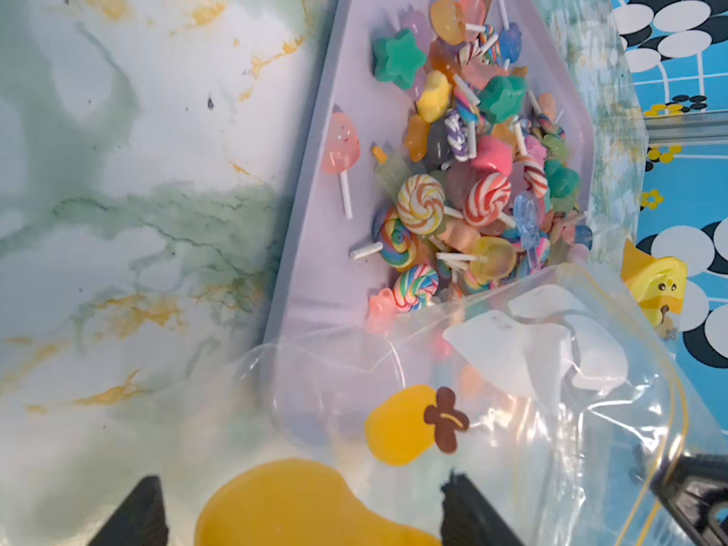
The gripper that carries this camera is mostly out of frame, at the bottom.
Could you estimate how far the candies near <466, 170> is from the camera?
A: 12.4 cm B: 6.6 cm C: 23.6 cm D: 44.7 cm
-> C
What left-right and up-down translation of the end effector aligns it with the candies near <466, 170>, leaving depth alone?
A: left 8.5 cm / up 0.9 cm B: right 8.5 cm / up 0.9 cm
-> B
